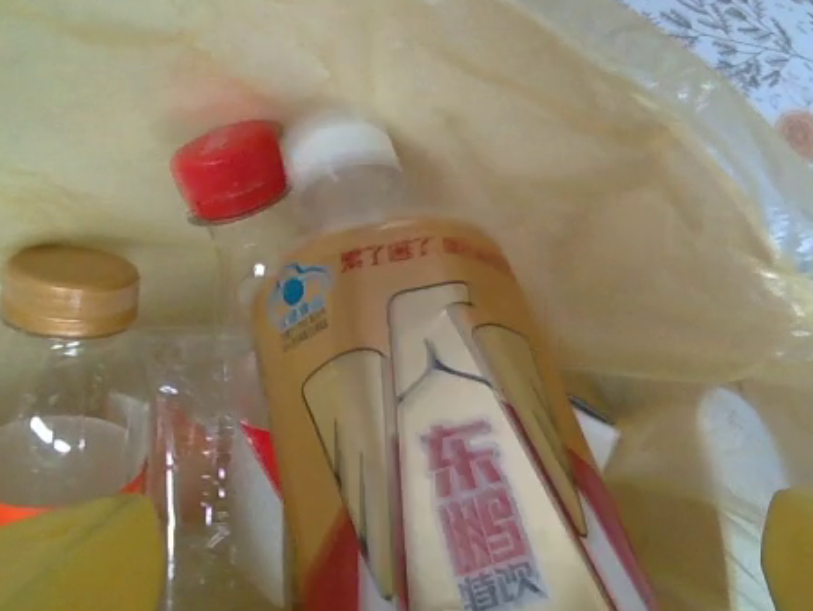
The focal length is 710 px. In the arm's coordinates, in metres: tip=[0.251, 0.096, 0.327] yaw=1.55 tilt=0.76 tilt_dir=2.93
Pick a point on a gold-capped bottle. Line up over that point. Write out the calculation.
Gold-capped bottle: pixel (67, 306)
Going straight down, the gripper lands at: (361, 492)
Offset right in the picture ~ -0.096 m
Offset up in the picture ~ 0.057 m
Picture right, in the arm's axes = (cos(yaw), sin(yaw)) = (cos(1.55), sin(1.55)) = (0.021, 1.000)
Picture up, in the arm's axes = (-sin(yaw), cos(yaw)) = (-1.000, 0.021)
Move = offset right * picture right + offset up * picture up = -0.096 * (0.021, 1.000) + 0.057 * (-1.000, 0.021) = (-0.059, -0.095) m
New position = tip + move = (0.251, 0.096) + (-0.059, -0.095) = (0.192, 0.001) m
Distance to move = sqrt((-0.059)**2 + (-0.095)**2) = 0.112 m
Lined up before the move (within 0.02 m)? 0.112 >= 0.02, so no
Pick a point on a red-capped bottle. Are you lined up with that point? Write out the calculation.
Red-capped bottle: pixel (232, 172)
Going straight down, the gripper lands at: (361, 492)
Offset right in the picture ~ -0.046 m
Offset up in the picture ~ 0.085 m
Picture right, in the arm's axes = (cos(yaw), sin(yaw)) = (cos(1.55), sin(1.55)) = (0.021, 1.000)
Picture up, in the arm's axes = (-sin(yaw), cos(yaw)) = (-1.000, 0.021)
Move = offset right * picture right + offset up * picture up = -0.046 * (0.021, 1.000) + 0.085 * (-1.000, 0.021) = (-0.086, -0.044) m
New position = tip + move = (0.251, 0.096) + (-0.086, -0.044) = (0.165, 0.052) m
Distance to move = sqrt((-0.086)**2 + (-0.044)**2) = 0.097 m
Lined up (within 0.02 m)? 0.097 >= 0.02, so no
